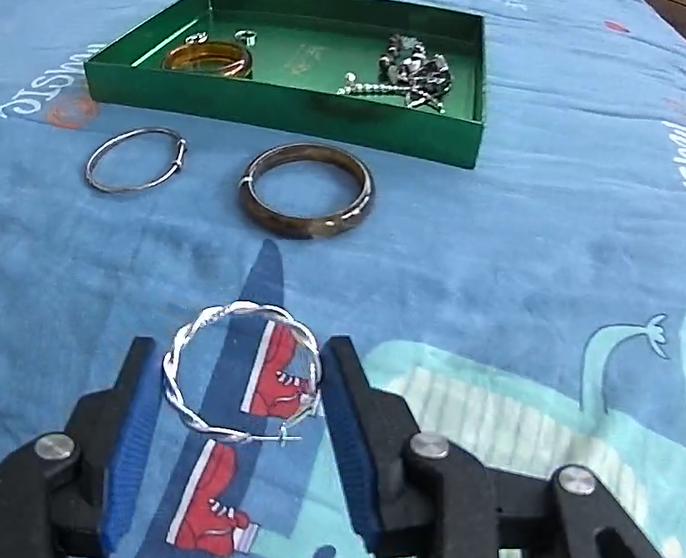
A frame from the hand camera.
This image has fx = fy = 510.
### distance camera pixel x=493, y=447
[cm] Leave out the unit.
20.1

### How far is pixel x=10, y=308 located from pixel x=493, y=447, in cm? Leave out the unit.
24.7

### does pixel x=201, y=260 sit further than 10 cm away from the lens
Yes

